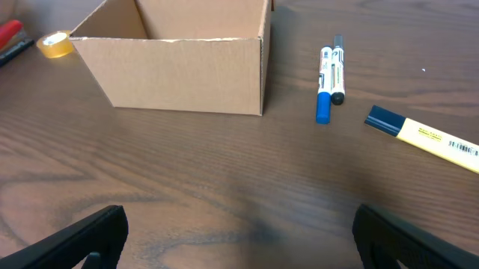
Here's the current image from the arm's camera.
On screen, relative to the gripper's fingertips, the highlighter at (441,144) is higher.
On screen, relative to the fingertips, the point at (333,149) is higher.
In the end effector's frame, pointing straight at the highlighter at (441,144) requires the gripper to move down.
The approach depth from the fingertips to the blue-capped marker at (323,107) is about 19 cm.
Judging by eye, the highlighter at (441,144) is 23 cm from the camera.
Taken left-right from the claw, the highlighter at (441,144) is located 19 cm right.
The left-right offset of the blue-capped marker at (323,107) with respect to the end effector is 9 cm right.
